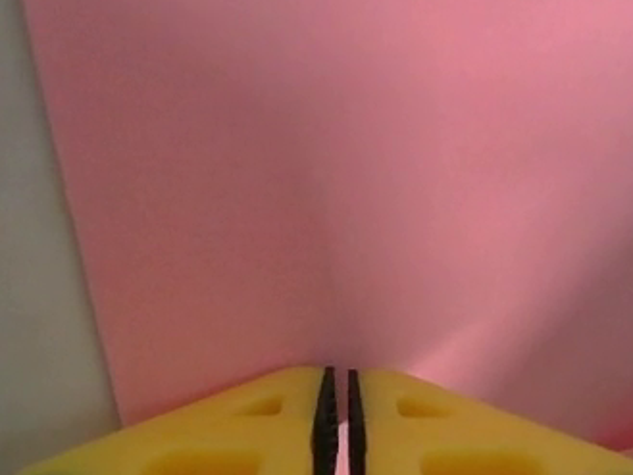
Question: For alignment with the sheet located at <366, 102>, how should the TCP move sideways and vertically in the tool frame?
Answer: Right: 0.3 cm, up: 3.6 cm.

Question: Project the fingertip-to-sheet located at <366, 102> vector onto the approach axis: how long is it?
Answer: 1.1 cm.

